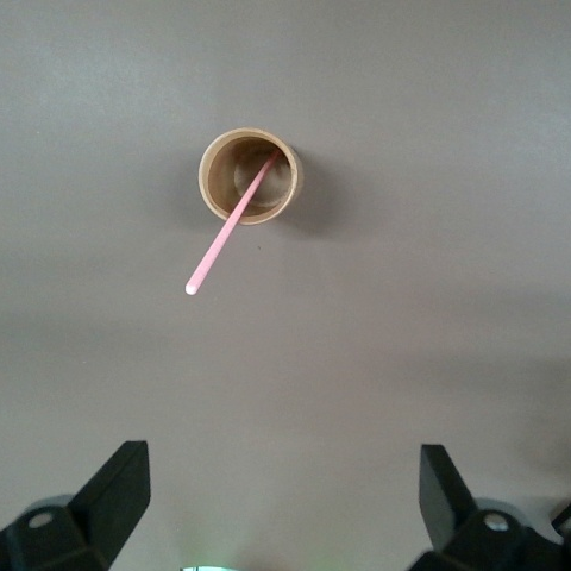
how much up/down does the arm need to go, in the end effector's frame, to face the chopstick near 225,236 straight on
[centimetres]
7.6 cm up
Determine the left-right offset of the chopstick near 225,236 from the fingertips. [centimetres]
6.2 cm left
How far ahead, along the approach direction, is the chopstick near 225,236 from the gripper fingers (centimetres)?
21.3 cm
